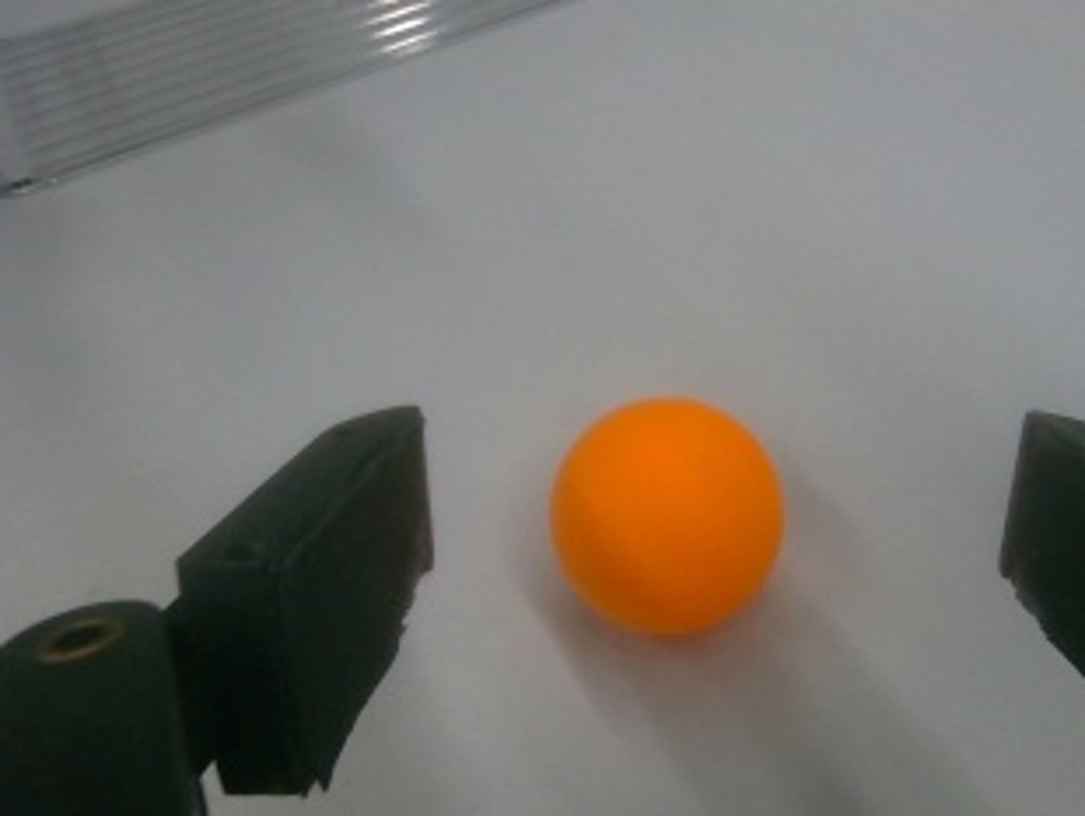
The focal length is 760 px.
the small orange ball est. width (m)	0.038
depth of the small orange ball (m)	0.118
